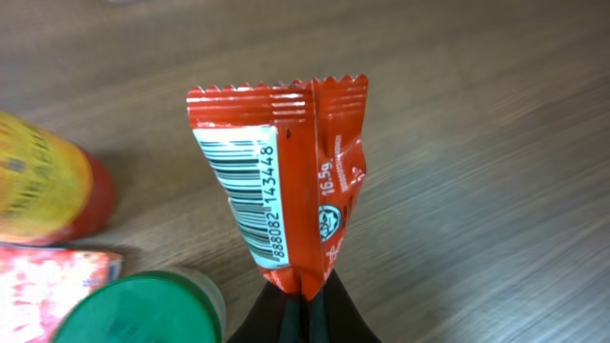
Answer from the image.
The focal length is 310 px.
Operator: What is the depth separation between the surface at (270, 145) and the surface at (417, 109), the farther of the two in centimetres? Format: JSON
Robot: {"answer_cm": 22.2}
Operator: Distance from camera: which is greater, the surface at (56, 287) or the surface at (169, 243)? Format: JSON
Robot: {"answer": "surface at (169, 243)"}
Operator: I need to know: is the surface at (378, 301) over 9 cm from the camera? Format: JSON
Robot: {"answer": true}
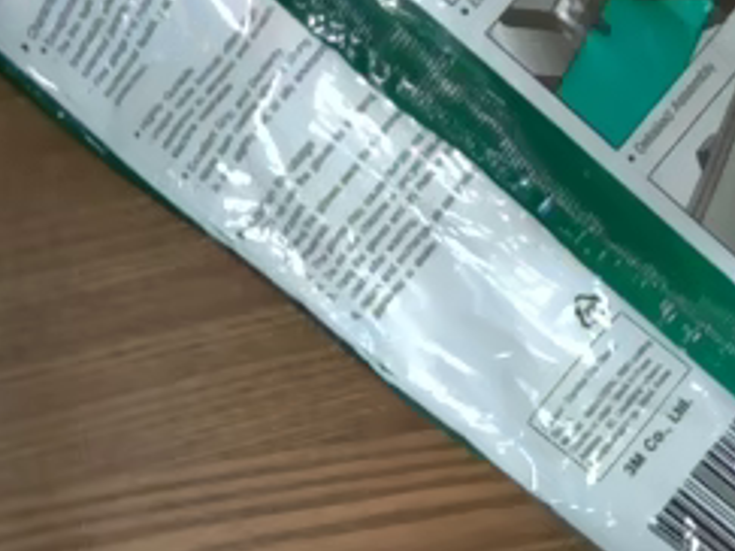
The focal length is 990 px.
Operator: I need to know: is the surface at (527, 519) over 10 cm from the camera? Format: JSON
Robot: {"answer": true}
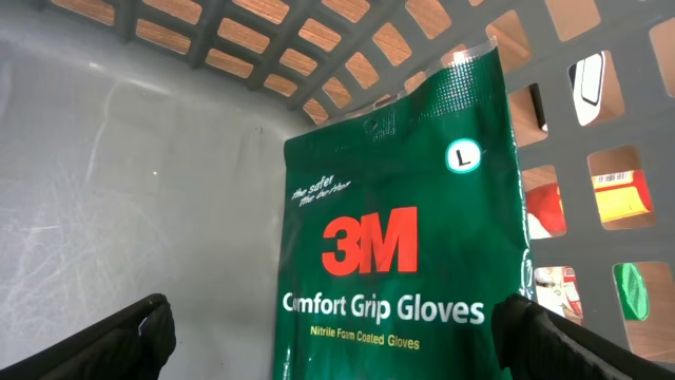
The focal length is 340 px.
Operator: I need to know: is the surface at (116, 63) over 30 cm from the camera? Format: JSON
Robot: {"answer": false}
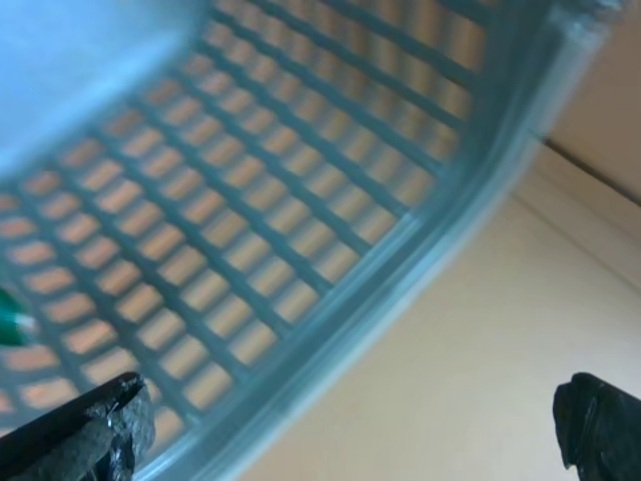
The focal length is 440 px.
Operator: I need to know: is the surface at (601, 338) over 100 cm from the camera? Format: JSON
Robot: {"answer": false}
